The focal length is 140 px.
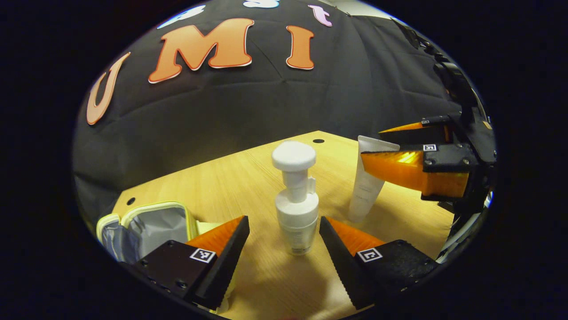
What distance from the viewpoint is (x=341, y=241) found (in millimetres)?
90

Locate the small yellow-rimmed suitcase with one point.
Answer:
(146, 226)

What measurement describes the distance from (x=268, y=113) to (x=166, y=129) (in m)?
0.452

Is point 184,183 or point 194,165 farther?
point 194,165

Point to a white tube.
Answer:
(367,182)

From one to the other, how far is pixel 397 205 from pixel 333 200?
0.171 m

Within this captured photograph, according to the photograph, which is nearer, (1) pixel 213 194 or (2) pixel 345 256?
(2) pixel 345 256

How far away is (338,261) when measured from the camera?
0.077 meters

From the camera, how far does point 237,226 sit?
4.58 inches

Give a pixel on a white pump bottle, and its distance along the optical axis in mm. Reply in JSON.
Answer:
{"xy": [296, 204], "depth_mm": 119}

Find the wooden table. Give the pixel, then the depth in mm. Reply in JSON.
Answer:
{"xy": [248, 178], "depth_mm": 411}

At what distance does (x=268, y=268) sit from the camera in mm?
163

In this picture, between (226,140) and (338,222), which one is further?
(226,140)

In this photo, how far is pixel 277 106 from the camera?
61.2 centimetres

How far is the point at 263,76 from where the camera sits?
496 millimetres

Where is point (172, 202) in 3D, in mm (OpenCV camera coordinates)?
(-232, 96, 220)

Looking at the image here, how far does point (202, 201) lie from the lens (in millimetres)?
325

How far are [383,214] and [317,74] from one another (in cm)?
78.8

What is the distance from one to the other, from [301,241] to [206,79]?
616 mm

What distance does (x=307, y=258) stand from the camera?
0.581ft

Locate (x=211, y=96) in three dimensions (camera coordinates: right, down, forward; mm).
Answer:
(-277, -288, 442)
